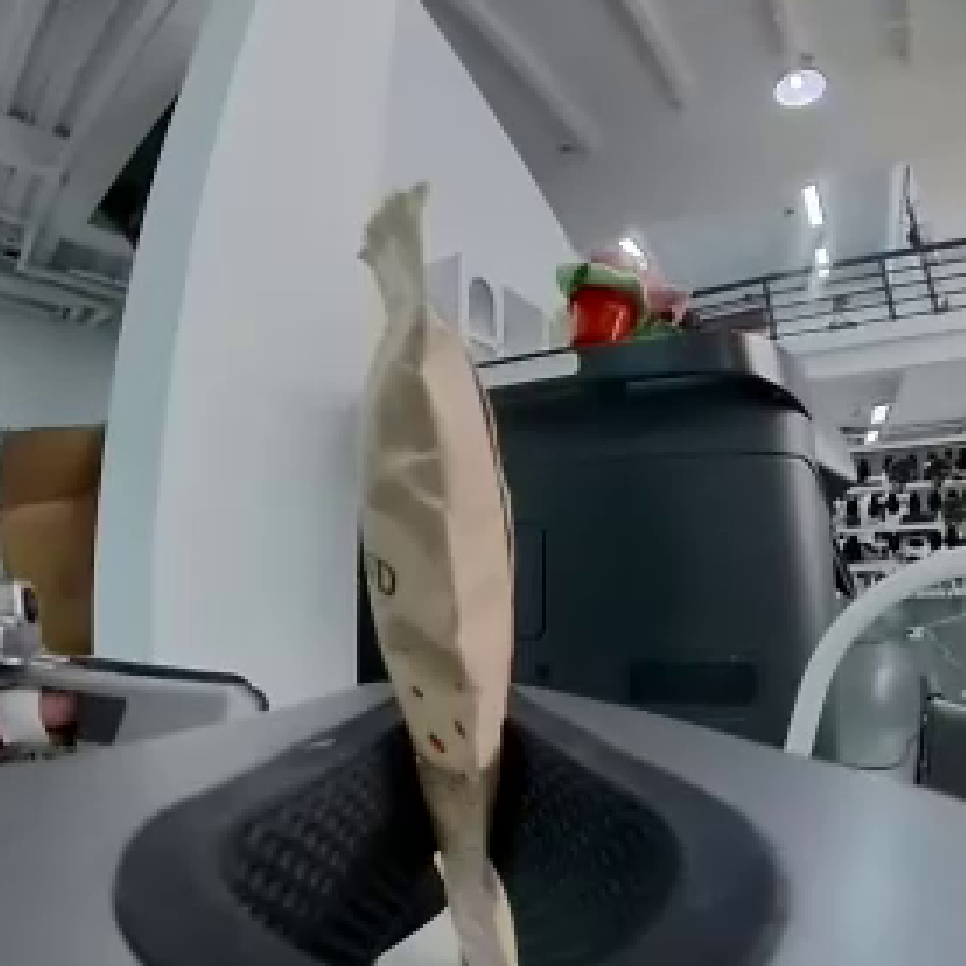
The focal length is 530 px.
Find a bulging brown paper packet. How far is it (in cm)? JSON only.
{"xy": [435, 509], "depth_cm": 8.3}
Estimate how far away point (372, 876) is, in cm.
8.0
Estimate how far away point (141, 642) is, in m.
0.41
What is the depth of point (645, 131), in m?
5.49
